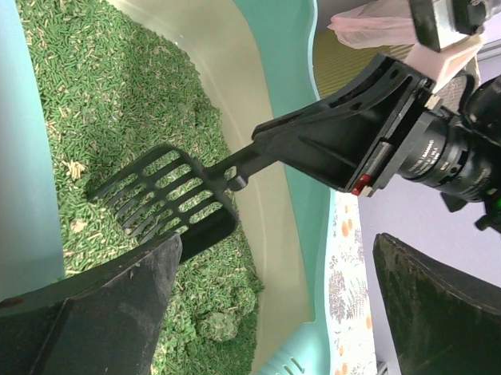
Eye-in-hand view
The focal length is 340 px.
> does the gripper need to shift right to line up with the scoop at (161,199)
No
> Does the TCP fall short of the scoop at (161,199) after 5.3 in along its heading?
No
